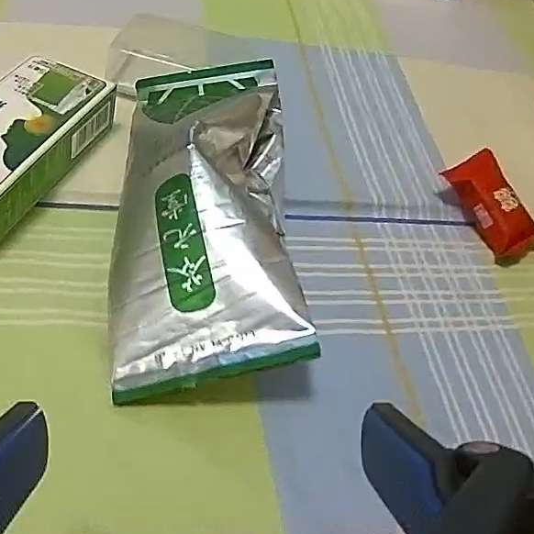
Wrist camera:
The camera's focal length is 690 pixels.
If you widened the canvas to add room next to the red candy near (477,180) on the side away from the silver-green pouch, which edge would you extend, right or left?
right
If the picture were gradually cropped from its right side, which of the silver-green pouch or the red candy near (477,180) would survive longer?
the silver-green pouch
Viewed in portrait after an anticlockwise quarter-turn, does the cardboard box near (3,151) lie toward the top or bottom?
bottom
